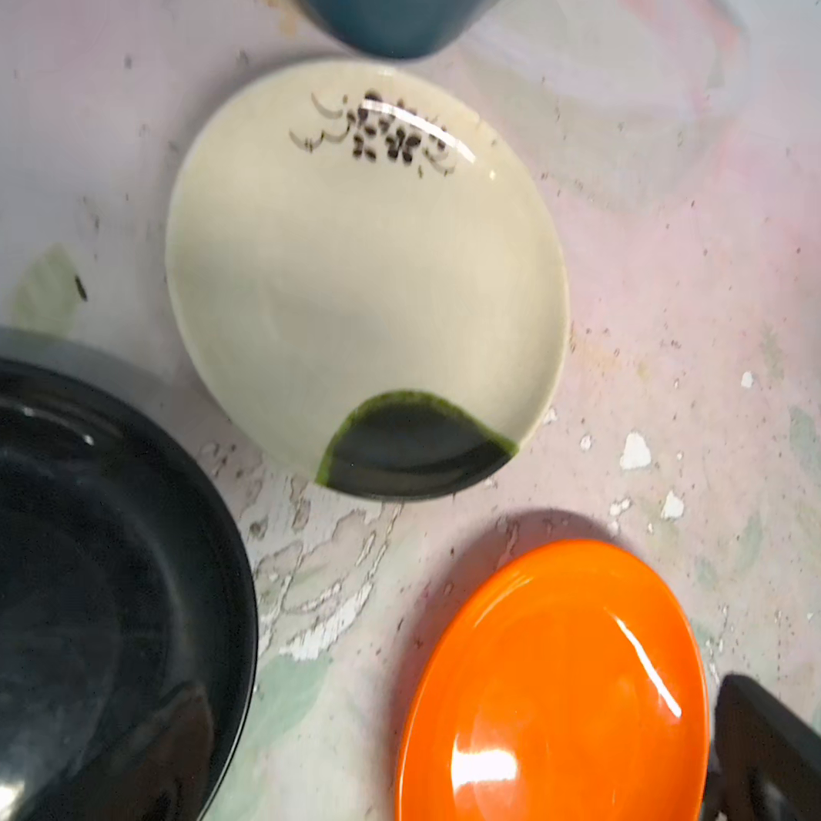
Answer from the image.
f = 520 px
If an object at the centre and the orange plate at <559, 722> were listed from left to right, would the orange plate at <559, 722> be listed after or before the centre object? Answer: after
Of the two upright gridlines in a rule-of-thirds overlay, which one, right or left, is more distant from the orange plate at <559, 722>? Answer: left
